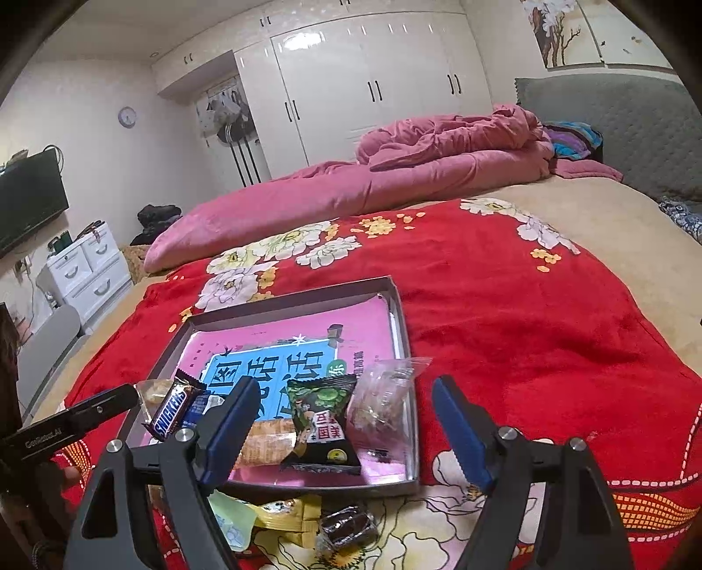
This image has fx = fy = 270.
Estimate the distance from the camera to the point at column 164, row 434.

The camera is 18.7 cm from the point at column 164, row 434.

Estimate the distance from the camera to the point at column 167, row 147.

The camera is 199.8 cm from the point at column 167, row 147.

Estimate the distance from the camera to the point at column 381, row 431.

The camera is 15.9 cm from the point at column 381, row 431.

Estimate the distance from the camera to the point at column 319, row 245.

The camera is 48.5 cm from the point at column 319, row 245.

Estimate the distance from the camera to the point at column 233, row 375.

The camera is 27.2 cm from the point at column 233, row 375.

